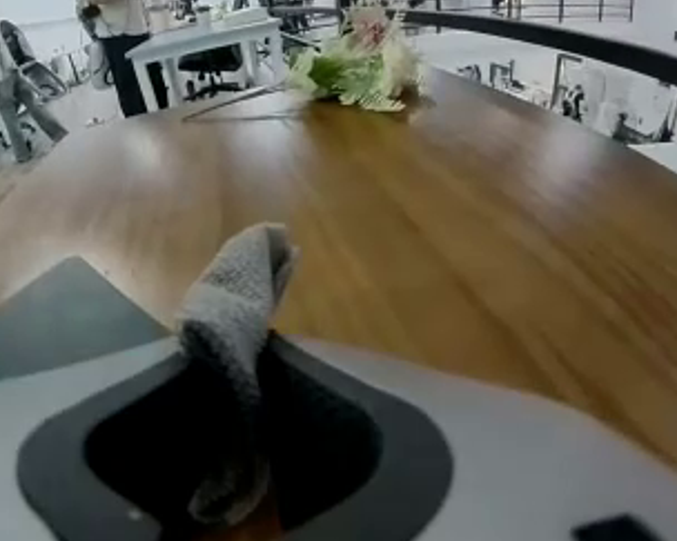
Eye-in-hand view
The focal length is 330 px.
Q: Please determine whether the spot at <81, 223> is closer to the camera than the spot at <250, 30>.
A: yes
Q: Which is the far one, the cloth or the spot at <94, 306>?
A: the spot at <94, 306>
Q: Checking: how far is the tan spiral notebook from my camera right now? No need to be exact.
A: I don't see any tan spiral notebook in this image.
